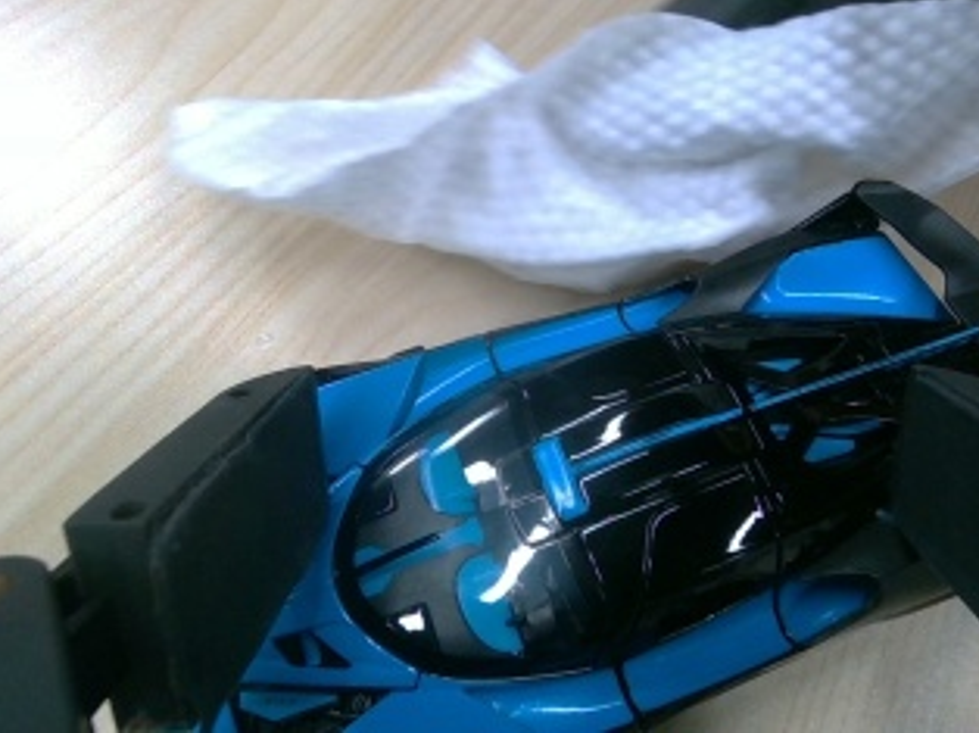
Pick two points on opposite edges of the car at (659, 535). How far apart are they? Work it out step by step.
Physical span ~ 6.1 cm
Edges: (583, 314), (713, 691)
Span in the image = sqrt((713 - 583)**2 + (691 - 314)**2) = 399 px
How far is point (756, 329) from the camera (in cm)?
11.1
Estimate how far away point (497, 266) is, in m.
0.144
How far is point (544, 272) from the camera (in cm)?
14.0
